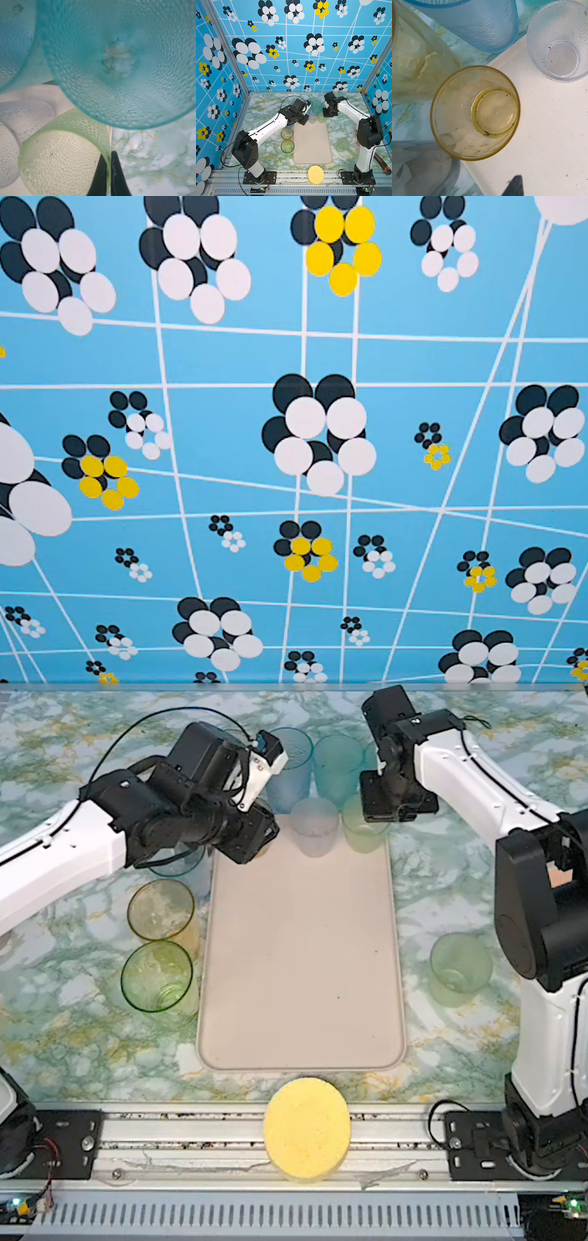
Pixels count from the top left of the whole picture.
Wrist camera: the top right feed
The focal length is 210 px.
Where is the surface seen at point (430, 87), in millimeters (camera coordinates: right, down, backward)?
(-49, -11, -224)

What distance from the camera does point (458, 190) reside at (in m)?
0.281

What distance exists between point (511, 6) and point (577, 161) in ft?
0.586

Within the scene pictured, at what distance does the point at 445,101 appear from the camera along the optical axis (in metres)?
0.218

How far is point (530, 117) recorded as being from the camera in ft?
0.858

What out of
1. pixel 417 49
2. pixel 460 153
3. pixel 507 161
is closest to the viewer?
pixel 417 49

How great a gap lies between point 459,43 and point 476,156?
0.149 meters

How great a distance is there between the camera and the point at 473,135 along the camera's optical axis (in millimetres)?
254

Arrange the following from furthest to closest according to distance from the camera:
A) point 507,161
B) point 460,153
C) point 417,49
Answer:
point 507,161, point 460,153, point 417,49

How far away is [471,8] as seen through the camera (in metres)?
0.151

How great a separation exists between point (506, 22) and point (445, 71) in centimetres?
7.5

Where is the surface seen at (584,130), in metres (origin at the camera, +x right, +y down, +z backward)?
(0.112, 0.038, -0.244)

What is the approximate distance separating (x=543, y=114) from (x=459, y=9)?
6.14 inches

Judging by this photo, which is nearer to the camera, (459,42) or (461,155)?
(461,155)

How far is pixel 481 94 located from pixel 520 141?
0.069 metres

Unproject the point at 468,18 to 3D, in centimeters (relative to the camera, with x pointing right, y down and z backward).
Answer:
(-1.5, -5.5, -16.5)

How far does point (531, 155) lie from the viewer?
0.847 feet

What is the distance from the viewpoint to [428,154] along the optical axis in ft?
0.717

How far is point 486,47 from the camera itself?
0.249 m

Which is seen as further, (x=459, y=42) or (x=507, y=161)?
(x=459, y=42)

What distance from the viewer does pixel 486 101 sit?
271mm

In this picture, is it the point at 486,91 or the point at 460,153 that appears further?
the point at 486,91

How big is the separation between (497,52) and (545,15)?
97 mm
